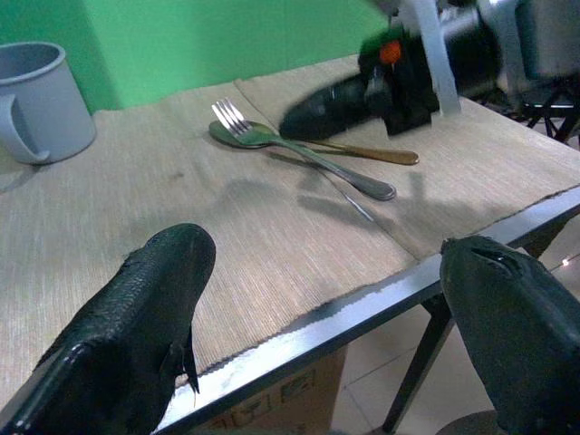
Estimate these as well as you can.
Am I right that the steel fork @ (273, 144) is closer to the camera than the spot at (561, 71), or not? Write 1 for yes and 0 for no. 0
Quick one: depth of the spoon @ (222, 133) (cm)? Approximately 34.9 cm
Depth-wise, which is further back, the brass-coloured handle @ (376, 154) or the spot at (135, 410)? The brass-coloured handle @ (376, 154)
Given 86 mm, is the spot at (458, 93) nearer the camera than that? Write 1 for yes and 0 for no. 0
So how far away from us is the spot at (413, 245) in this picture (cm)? Approximately 25.3 cm
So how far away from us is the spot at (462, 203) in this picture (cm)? Approximately 28.4 cm
